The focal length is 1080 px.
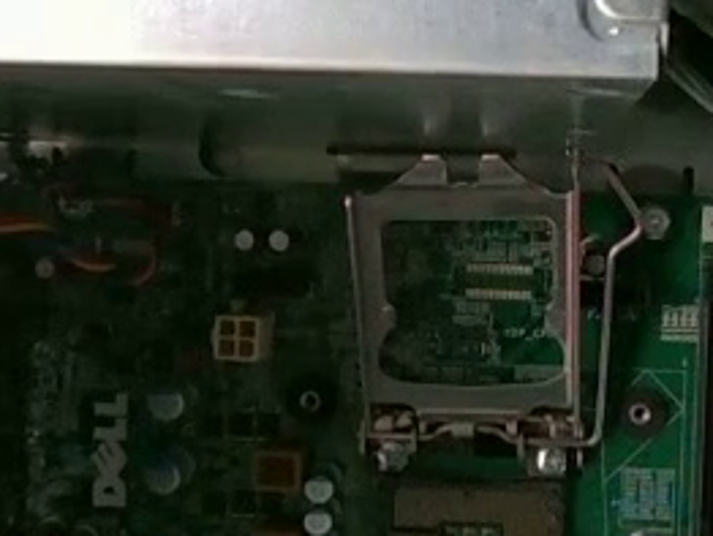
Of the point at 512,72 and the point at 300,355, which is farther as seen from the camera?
the point at 300,355

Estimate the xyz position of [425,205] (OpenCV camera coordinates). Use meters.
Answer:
(0.015, -0.013, 0.224)

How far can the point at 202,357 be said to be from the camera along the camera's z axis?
253mm

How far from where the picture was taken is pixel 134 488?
10.15 inches

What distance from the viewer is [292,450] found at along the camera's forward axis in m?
0.246

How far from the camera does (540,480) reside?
0.241m

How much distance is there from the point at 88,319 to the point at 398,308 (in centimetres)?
7.1

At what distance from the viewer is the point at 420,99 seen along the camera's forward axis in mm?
127

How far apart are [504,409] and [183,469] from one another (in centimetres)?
7.5

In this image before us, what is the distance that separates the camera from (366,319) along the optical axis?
244mm

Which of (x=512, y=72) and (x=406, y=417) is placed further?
(x=406, y=417)

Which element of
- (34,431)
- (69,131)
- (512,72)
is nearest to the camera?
(512,72)

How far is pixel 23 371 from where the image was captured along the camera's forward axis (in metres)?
0.260

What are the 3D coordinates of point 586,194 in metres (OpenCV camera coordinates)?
(0.051, -0.016, 0.233)

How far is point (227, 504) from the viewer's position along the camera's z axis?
0.253 meters

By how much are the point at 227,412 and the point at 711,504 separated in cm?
11.1

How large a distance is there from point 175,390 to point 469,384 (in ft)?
0.218

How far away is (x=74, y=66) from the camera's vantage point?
0.109m

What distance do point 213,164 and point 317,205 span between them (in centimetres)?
3.0

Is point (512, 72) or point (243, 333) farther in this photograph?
point (243, 333)

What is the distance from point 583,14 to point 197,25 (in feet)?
0.120

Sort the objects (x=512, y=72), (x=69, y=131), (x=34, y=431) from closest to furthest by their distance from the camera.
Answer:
(x=512, y=72) < (x=69, y=131) < (x=34, y=431)

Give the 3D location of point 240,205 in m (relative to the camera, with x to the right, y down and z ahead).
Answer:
(-0.025, -0.014, 0.249)
